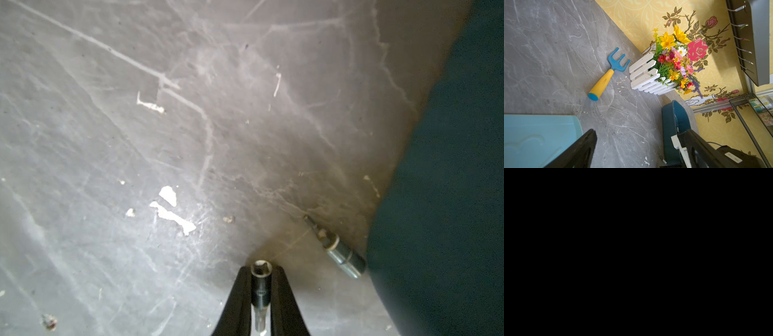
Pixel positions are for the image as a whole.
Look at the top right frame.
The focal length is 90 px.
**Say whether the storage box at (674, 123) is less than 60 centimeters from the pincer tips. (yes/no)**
yes

